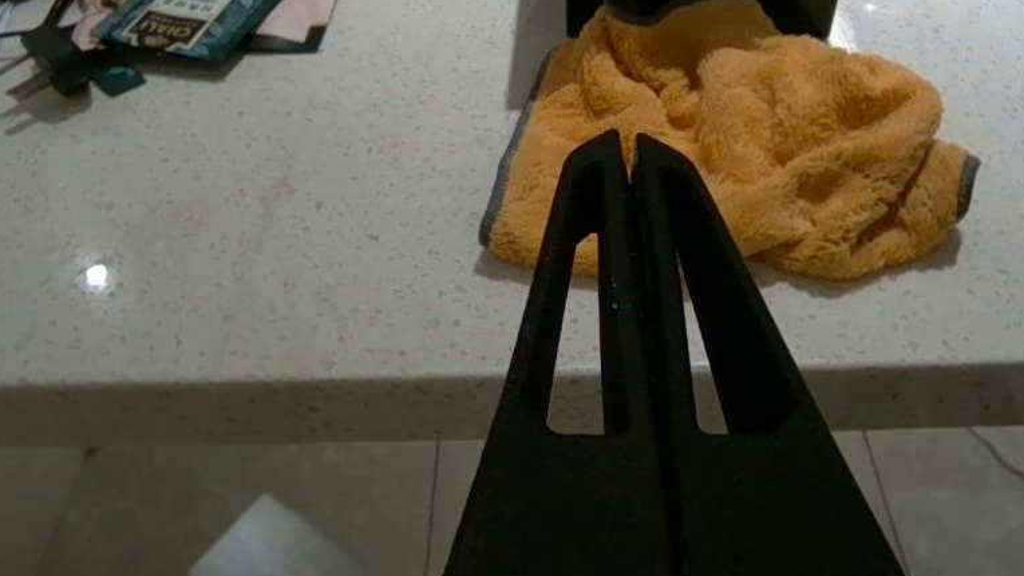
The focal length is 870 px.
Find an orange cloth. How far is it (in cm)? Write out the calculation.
Location: (798, 117)
Edges: (523, 125), (956, 146)
Size in the image = √((956 - 523)² + (146 - 125)²) = 434 px
Actual size ≈ 17.7 cm
Depth = focal length × actual size / size in the image = 870 × 17.7 / 434 = 35.5 cm
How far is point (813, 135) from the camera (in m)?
0.35
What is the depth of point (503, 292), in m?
0.33
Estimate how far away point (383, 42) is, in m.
0.45
